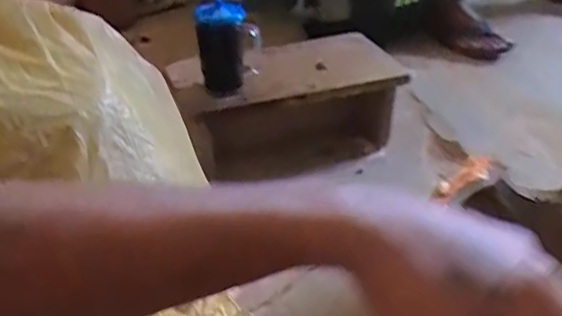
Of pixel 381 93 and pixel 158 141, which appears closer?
pixel 158 141

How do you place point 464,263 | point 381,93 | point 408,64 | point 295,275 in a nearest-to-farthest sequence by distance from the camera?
point 464,263 < point 295,275 < point 381,93 < point 408,64

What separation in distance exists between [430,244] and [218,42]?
0.686 m

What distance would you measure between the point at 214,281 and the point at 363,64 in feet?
2.534

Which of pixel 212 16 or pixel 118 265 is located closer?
pixel 118 265

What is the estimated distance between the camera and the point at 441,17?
134.5 centimetres

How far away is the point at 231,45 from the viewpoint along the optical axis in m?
0.896

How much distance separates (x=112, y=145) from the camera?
1.763 feet

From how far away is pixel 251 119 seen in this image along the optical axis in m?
0.889

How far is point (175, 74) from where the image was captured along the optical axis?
95.4cm

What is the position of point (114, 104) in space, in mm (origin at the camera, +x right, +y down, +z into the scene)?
(-161, -51, 540)

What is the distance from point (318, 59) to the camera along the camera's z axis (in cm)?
95.7

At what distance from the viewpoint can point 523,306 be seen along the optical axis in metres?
0.248

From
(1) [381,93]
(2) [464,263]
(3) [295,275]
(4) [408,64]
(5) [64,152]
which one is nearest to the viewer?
(2) [464,263]

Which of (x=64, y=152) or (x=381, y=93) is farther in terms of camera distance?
(x=381, y=93)

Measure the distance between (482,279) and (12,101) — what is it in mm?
393

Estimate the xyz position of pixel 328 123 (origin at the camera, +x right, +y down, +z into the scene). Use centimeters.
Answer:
(8.2, -5.9, 96.0)

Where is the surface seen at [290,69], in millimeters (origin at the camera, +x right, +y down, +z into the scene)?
(16, -145, 917)

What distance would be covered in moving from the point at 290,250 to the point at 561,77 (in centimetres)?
119.0

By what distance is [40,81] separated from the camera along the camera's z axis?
16.85 inches

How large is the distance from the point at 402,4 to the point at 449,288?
44.80 inches

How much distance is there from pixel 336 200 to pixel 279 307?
1.767 ft

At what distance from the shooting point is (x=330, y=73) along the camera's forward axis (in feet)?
3.095
